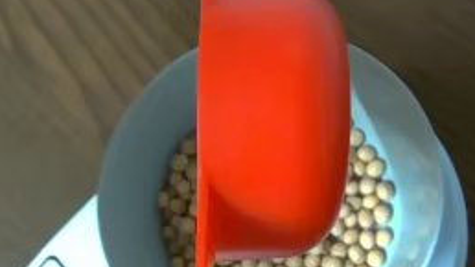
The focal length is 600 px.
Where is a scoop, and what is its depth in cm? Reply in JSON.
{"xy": [273, 63], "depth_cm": 11.2}
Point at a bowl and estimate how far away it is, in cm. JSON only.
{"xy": [155, 126], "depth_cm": 23.8}
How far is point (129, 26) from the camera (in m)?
0.34
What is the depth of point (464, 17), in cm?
28.3
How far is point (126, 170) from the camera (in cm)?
23.3
